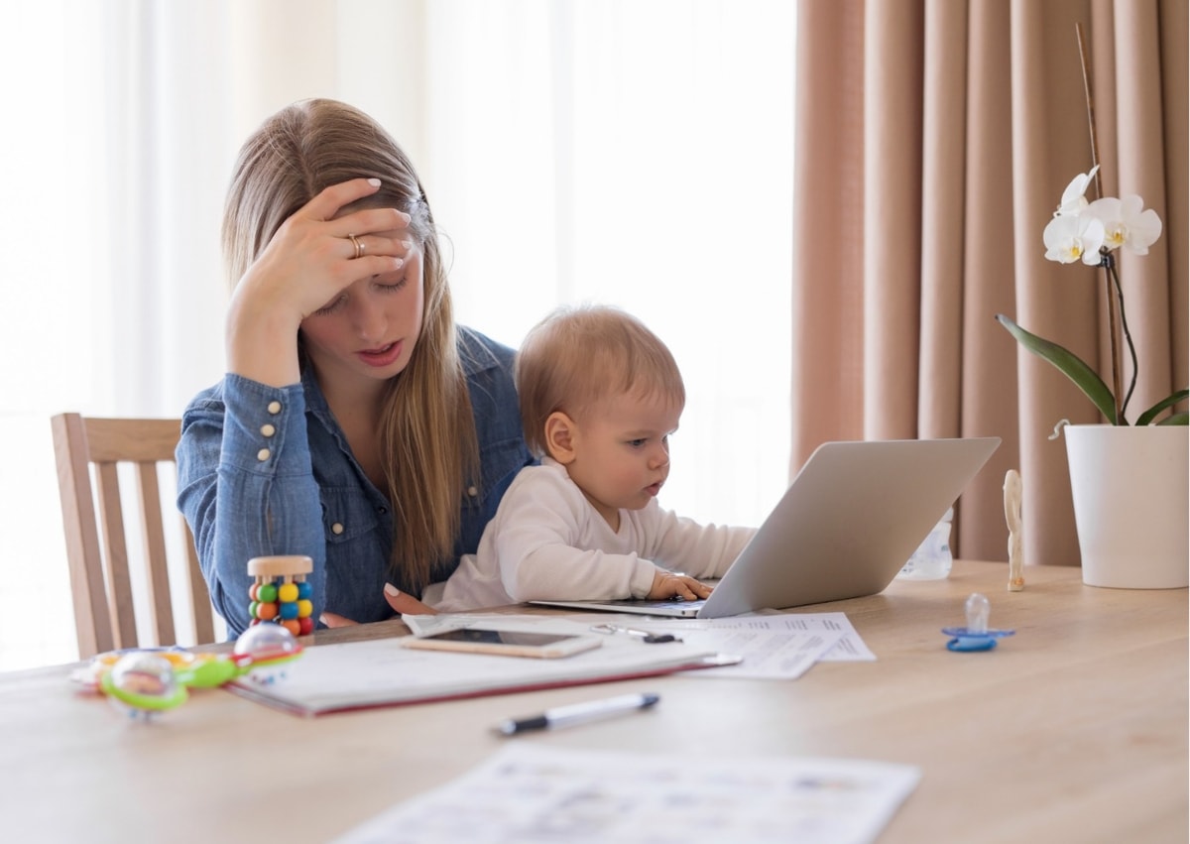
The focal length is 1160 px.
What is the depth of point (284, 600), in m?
0.919
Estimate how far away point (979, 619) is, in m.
0.907
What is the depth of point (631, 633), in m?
0.927
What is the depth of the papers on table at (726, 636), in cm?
93.9
